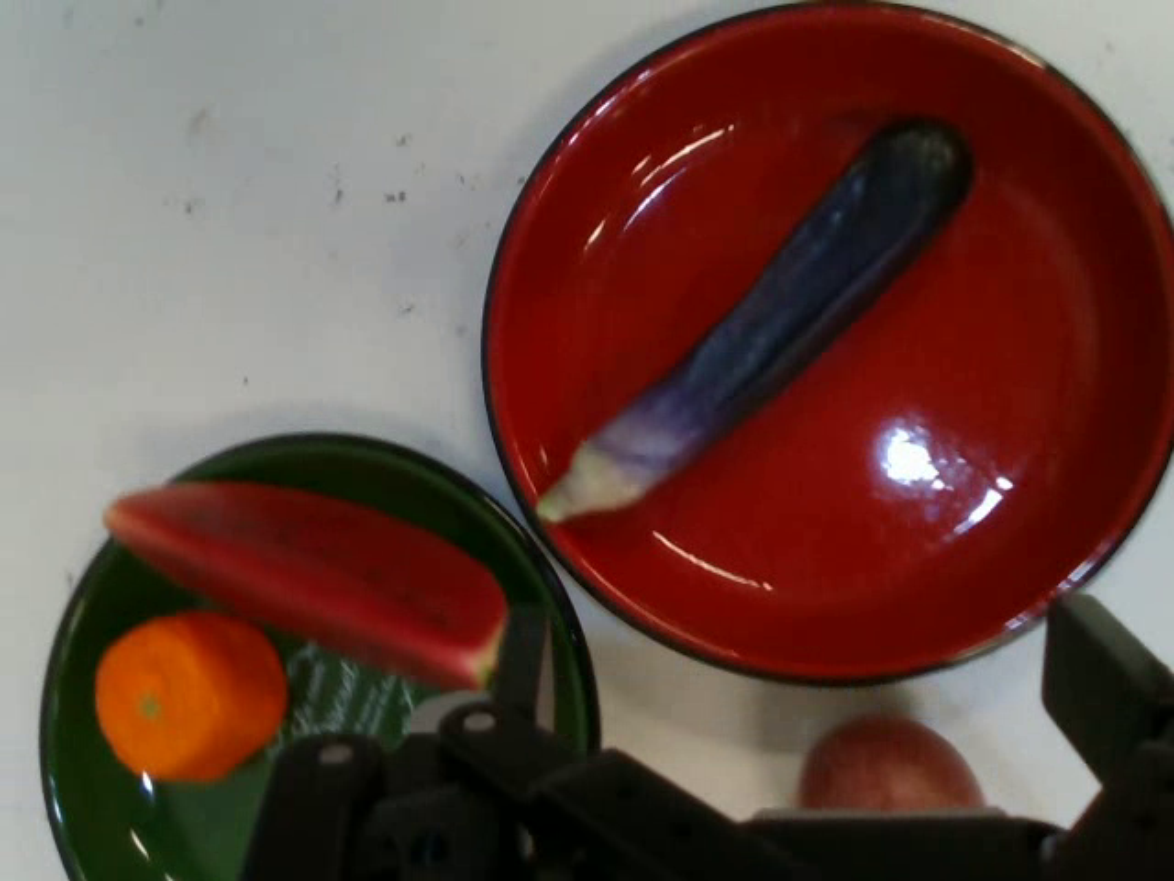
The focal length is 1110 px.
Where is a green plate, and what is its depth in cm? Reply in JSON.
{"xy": [123, 826], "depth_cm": 44.9}
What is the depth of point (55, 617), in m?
0.48
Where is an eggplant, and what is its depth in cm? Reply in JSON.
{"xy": [907, 182], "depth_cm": 39.4}
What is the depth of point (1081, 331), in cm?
40.7
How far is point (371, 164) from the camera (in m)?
0.48
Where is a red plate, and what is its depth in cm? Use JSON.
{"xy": [951, 468], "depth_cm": 41.2}
